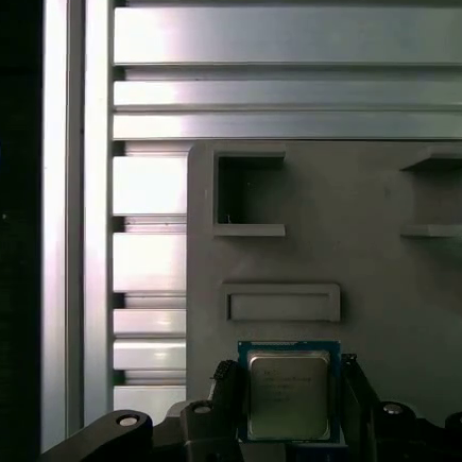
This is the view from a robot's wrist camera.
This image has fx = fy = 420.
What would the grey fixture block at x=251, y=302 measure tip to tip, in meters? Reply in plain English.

At full length, the grey fixture block at x=251, y=302 measures close to 0.055 m.

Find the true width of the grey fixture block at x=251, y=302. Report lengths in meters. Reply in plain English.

The real-world width of the grey fixture block at x=251, y=302 is close to 0.018 m.

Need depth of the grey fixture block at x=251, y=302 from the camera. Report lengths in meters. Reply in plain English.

The z-distance from the camera to the grey fixture block at x=251, y=302 is 0.203 m.

